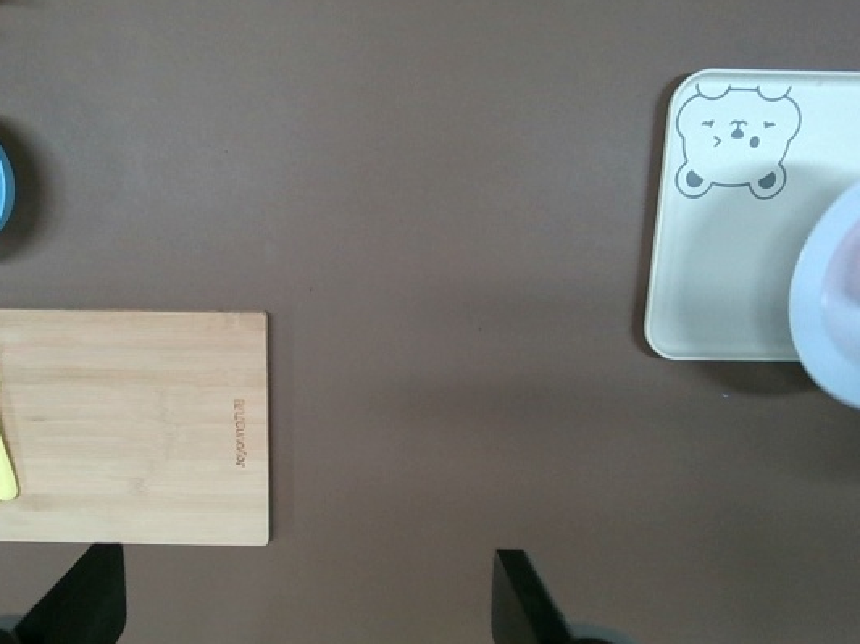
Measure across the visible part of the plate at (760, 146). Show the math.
True size ≈ 26.6 cm
Edges: (740, 359), (770, 72)
Size in the image = √((770 − 740)² + (359 − 72)²) = 289 px
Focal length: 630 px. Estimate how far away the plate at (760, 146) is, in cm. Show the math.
Depth = focal length × true size ÷ size in the image = 630 × 26.6 ÷ 289 = 58.0 cm
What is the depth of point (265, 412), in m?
0.606
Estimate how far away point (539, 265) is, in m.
0.595
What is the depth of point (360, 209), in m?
0.581
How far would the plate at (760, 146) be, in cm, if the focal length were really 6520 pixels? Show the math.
Depth = focal length × true size ÷ size in the image = 6520 × 26.6 ÷ 289 = 600.1 cm
